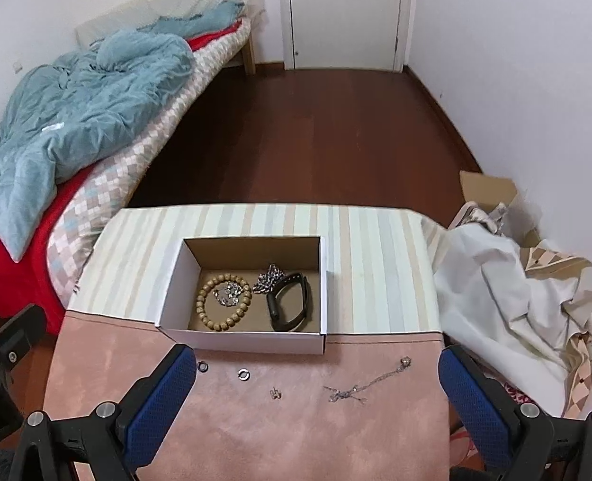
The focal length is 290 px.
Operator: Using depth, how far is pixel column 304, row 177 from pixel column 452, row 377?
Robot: Roughly 1158 mm
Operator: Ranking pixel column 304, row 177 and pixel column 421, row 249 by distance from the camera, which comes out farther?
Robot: Pixel column 304, row 177
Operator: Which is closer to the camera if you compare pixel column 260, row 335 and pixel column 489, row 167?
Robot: Pixel column 260, row 335
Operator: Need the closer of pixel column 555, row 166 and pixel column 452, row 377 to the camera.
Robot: Pixel column 452, row 377
